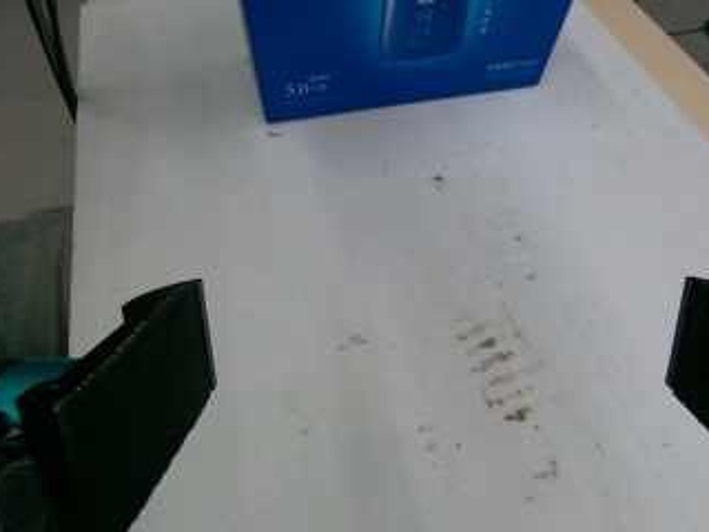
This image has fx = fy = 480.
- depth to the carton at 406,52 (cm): 36
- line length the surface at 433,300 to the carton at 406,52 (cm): 19
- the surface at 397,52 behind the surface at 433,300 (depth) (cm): 5
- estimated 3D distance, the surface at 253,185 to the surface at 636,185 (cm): 29
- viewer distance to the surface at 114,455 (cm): 7
